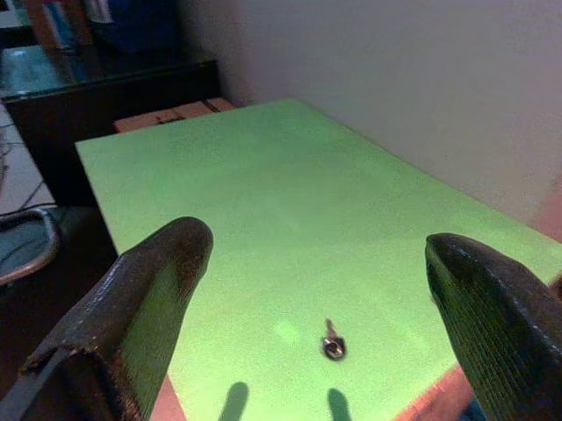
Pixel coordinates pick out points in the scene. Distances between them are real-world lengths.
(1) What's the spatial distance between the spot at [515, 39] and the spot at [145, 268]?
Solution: 48.0 cm
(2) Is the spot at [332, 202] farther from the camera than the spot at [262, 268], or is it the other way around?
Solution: the spot at [332, 202]
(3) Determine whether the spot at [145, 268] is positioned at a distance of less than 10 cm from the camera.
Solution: yes
